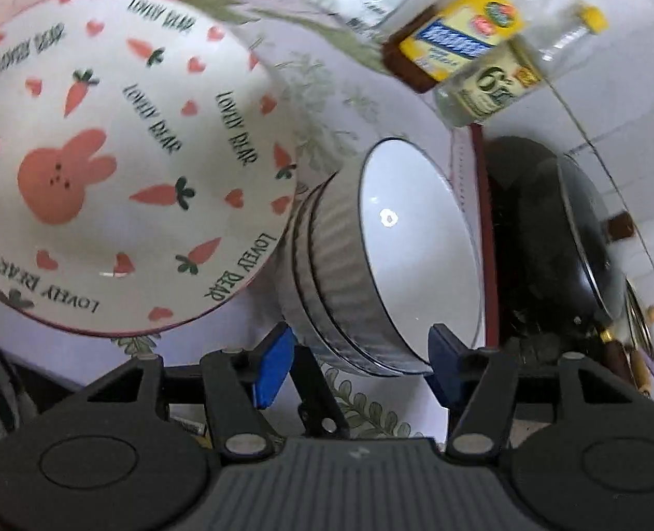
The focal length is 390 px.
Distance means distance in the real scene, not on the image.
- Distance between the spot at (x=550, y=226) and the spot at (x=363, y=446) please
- approx 42.4 centimetres
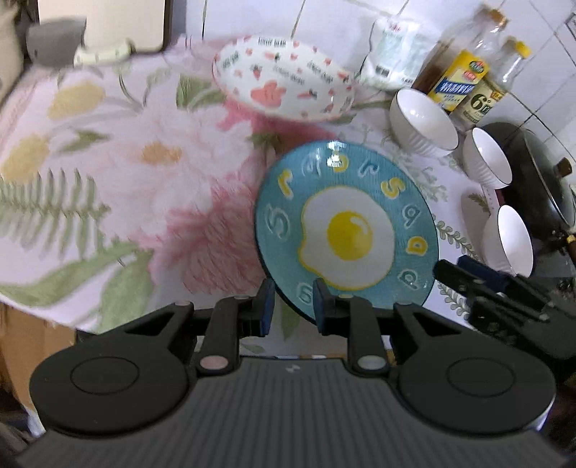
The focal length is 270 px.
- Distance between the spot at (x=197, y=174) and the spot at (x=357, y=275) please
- approx 19.2 centimetres
